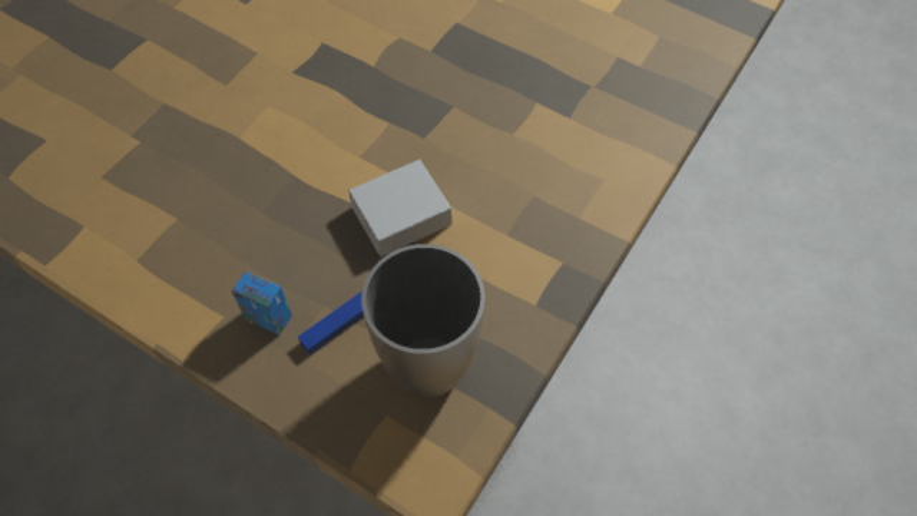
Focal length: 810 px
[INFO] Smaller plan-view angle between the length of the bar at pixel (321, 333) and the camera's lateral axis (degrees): 40
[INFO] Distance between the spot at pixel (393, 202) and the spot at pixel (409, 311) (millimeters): 115
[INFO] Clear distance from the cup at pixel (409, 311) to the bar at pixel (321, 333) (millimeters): 40
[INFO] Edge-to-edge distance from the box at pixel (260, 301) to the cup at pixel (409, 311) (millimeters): 86
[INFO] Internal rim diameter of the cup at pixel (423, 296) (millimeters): 77
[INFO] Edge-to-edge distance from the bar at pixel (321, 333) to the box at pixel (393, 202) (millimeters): 31
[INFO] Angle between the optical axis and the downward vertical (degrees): 30
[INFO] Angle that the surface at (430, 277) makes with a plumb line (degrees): 4
